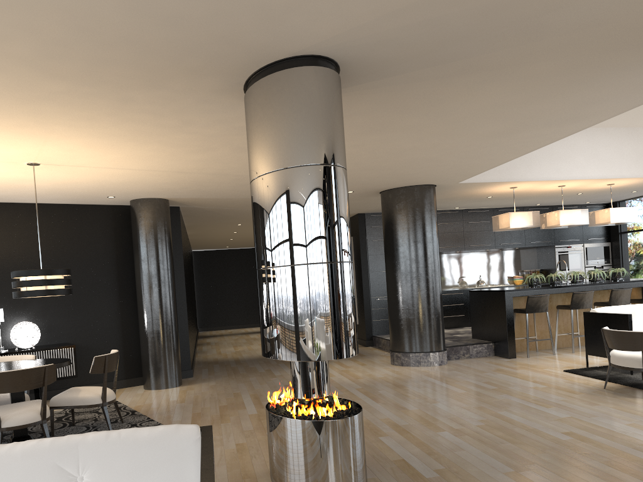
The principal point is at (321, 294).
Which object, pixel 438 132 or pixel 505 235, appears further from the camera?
pixel 505 235

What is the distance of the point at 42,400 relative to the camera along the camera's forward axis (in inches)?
193

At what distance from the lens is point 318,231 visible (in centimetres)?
334

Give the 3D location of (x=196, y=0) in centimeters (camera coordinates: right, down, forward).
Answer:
(-59, -139, 262)

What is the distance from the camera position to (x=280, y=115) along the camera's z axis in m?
3.38

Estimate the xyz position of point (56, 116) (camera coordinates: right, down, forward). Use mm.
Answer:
(-1971, -1324, 4128)

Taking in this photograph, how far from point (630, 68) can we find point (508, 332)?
203 inches

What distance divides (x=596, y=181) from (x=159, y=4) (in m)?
8.43

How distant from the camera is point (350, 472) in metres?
3.40

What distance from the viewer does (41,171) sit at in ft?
19.1

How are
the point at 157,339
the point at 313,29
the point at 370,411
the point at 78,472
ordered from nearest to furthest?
the point at 78,472
the point at 313,29
the point at 370,411
the point at 157,339

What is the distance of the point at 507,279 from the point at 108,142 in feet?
32.8

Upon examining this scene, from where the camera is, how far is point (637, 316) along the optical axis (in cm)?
731

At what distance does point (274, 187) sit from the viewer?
3.45m

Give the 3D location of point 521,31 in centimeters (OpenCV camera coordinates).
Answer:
(115, -151, 319)

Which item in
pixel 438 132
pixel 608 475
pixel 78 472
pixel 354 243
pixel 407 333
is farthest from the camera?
pixel 354 243

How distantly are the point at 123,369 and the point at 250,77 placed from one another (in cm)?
587

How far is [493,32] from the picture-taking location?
319 cm

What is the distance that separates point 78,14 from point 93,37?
10.1 inches

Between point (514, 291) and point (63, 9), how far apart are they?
741 centimetres

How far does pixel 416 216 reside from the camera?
833 centimetres

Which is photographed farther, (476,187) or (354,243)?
(354,243)

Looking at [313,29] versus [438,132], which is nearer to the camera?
[313,29]
